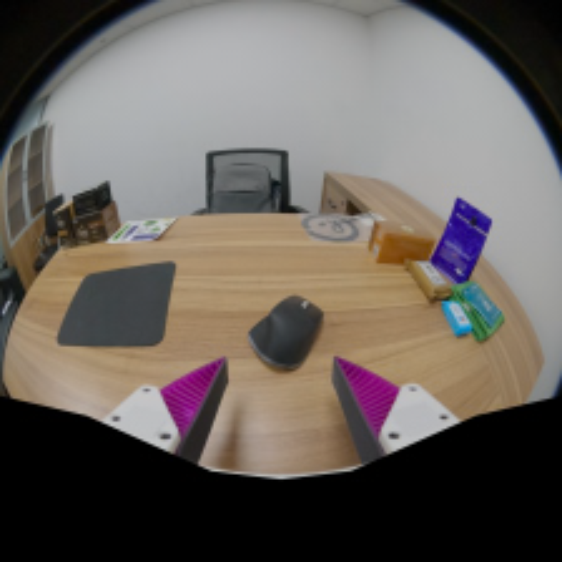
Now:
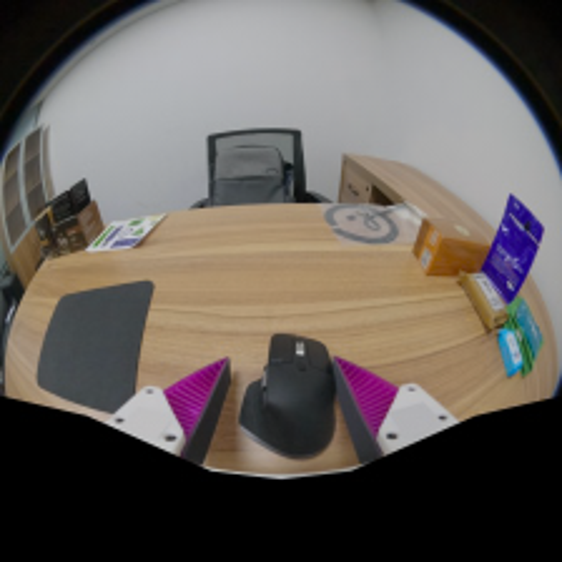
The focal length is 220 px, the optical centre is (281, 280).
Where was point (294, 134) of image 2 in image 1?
[282, 154]
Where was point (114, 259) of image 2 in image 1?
[136, 248]
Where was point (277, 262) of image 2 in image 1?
[265, 251]
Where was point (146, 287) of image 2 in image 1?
[169, 266]
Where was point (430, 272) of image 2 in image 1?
[379, 260]
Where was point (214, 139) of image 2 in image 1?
[212, 156]
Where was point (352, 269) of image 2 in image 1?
[318, 257]
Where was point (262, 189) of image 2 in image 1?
[252, 202]
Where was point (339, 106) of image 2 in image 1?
[325, 127]
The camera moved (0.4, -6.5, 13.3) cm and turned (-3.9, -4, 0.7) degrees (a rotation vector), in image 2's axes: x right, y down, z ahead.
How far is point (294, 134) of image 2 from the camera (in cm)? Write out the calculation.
In image 1: (282, 154)
Lens distortion: too large to triangulate
Depth ≈ 83.1 cm
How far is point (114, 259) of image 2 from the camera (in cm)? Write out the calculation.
In image 1: (136, 248)
Lens distortion: too large to triangulate
Depth ≈ 34.2 cm
